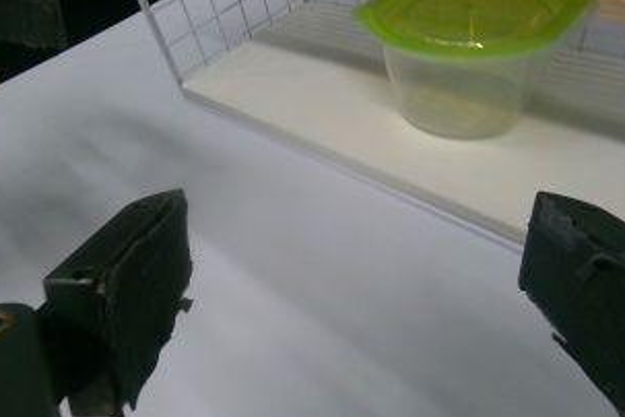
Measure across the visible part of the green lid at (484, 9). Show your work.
Physical span ≈ 10.8 cm
Edges: (355, 9), (582, 9)
Apparent span = 582 - 355 = 227 px
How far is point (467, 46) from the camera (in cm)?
19.6
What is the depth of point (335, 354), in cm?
19.0
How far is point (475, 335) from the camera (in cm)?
18.5
